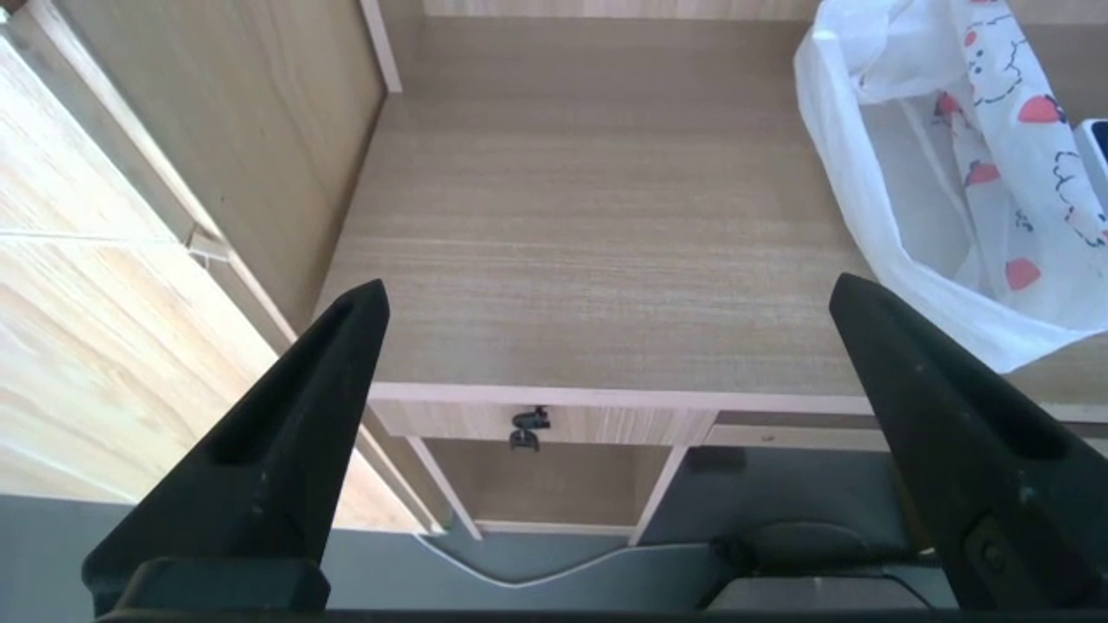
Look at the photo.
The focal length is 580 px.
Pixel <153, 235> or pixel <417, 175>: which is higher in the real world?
Pixel <153, 235>.
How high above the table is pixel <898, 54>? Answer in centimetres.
~5.4 cm.
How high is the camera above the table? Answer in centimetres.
~37.3 cm.
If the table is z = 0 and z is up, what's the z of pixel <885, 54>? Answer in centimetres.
~5.2 cm.
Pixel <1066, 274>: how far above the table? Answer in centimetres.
~6.4 cm.
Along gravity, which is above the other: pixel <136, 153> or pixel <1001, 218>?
Pixel <136, 153>.
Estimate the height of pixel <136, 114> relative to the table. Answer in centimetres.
~18.8 cm.
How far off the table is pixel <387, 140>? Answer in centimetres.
~0.0 cm.
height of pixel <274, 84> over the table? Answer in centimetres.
~12.2 cm.
